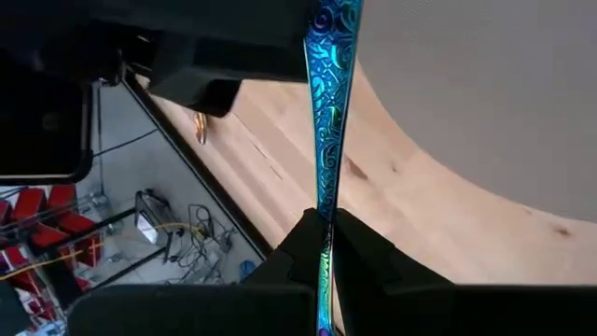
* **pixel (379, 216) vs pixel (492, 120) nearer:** pixel (492, 120)
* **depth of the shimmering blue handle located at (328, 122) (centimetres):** 8.6
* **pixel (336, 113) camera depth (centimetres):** 8.5
